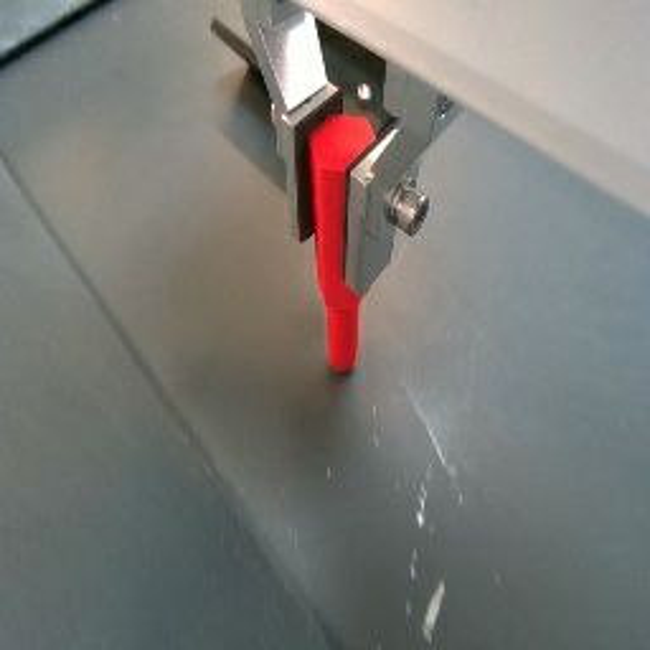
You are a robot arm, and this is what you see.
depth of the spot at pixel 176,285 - 23 cm
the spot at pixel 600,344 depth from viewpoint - 21 cm
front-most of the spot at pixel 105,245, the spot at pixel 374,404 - the spot at pixel 374,404
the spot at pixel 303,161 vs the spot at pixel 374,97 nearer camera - the spot at pixel 303,161
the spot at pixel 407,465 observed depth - 19 cm
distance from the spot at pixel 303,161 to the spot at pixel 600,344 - 18 cm
